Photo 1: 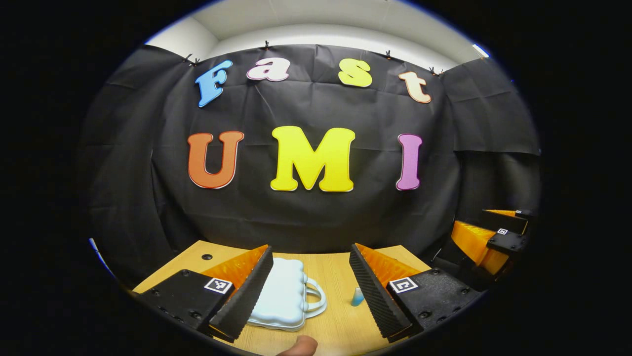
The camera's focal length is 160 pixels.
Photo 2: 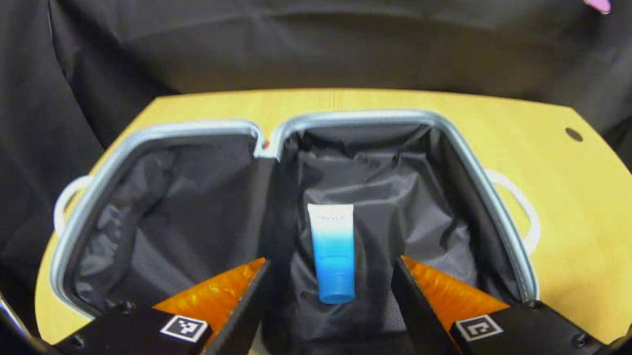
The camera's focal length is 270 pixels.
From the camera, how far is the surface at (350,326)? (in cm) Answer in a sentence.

Relative to the camera, the surface at (350,326) sits at a depth of 19.2 cm.

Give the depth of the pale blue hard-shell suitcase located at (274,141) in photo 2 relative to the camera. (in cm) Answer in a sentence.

In camera coordinates, the pale blue hard-shell suitcase located at (274,141) in photo 2 has a depth of 27.6 cm.

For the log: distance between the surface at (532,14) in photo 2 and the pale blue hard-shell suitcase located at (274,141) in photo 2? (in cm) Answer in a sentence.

Going straight from the surface at (532,14) in photo 2 to the pale blue hard-shell suitcase located at (274,141) in photo 2 covers 56.6 cm.

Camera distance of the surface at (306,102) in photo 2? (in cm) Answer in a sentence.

The picture puts the surface at (306,102) in photo 2 at a depth of 46.1 cm.

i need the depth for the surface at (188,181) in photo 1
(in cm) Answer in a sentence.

The scene depth at the surface at (188,181) in photo 1 is 57.0 cm.

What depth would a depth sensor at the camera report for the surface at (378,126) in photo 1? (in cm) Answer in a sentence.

The surface at (378,126) in photo 1 has a depth from the camera of 62.8 cm.

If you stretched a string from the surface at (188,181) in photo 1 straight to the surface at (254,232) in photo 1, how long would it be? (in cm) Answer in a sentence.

distance from the surface at (188,181) in photo 1 to the surface at (254,232) in photo 1 is roughly 41.9 cm

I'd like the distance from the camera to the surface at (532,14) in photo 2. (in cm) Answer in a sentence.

The camera is separated from the surface at (532,14) in photo 2 by 27.8 cm.

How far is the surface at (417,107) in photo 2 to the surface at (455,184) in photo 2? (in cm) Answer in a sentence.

Measured in 3D, the distance from the surface at (417,107) in photo 2 to the surface at (455,184) in photo 2 is 24.4 cm.

